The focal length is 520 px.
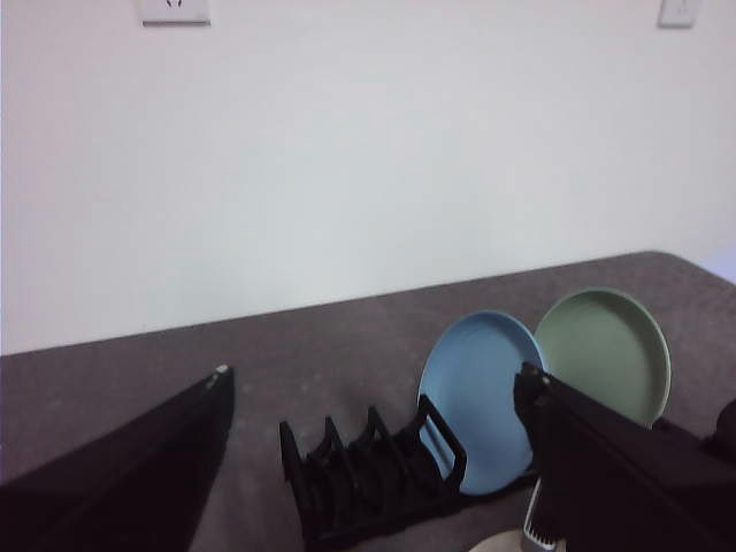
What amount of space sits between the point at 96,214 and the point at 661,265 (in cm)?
107.8

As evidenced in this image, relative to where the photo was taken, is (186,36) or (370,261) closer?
(186,36)

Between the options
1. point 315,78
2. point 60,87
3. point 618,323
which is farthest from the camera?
point 315,78

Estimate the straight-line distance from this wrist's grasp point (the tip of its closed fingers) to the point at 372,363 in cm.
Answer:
68.0

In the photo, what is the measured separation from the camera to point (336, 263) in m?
0.943

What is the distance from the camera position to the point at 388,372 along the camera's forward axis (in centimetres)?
78.7

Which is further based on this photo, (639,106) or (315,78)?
(639,106)

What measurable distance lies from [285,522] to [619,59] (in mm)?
917

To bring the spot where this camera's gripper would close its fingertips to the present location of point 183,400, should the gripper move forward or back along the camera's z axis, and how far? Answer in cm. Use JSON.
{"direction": "back", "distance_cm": 2.4}

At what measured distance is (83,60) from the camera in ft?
2.269

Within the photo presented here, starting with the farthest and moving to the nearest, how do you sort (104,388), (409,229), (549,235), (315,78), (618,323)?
(549,235) → (409,229) → (315,78) → (104,388) → (618,323)

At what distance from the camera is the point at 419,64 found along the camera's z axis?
2.735 ft

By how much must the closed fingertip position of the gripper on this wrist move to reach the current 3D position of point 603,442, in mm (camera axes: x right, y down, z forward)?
(39, 2, -41)

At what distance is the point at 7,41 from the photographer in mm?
657

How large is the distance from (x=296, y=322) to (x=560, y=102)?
0.611 m

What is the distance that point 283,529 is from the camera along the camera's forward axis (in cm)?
54.9

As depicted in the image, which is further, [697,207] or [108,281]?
[697,207]

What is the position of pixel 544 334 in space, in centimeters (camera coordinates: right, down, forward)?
(22.5, 7.7, 70.2)

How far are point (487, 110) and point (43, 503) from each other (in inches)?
36.38

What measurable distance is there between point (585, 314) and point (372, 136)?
43.6 cm

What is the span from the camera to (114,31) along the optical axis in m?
0.689

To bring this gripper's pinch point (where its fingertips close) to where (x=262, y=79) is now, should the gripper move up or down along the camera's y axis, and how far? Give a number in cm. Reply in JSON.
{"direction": "up", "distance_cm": 31.7}

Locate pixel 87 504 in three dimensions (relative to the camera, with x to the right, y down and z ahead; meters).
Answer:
(-0.041, 0.032, 0.074)

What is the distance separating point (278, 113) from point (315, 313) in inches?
13.63

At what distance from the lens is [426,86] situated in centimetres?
85.2

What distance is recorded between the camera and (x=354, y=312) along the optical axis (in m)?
0.941

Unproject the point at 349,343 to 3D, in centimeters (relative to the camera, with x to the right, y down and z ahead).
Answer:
(-4.6, 10.9, 85.4)
